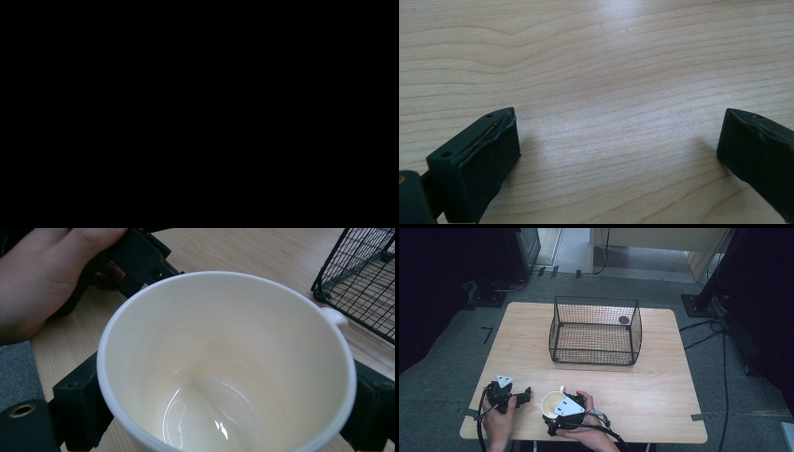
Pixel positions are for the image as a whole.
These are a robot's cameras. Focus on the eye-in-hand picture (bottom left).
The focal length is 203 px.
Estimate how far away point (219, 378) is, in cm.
13.7
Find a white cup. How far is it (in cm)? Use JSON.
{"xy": [223, 368], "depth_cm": 13.2}
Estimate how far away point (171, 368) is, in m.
0.118
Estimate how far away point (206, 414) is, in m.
0.121
